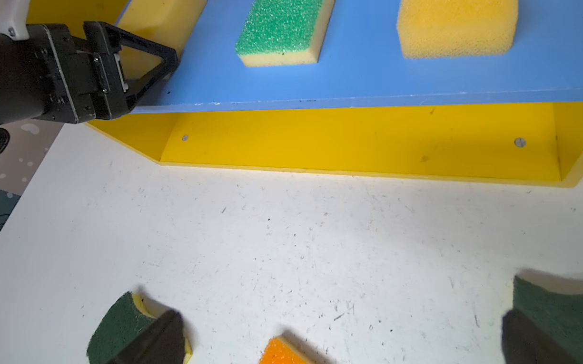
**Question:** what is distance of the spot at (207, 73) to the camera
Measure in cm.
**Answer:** ~29.9 centimeters.

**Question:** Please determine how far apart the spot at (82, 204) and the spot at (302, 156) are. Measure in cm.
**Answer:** ~37.2 centimeters.

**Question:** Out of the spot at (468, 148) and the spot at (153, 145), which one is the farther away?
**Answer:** The spot at (153, 145).

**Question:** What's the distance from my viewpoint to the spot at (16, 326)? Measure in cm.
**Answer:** ~51.7 centimeters.

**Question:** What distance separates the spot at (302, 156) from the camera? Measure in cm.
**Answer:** ~38.4 centimeters.

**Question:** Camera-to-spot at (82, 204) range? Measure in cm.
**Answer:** ~55.5 centimeters.

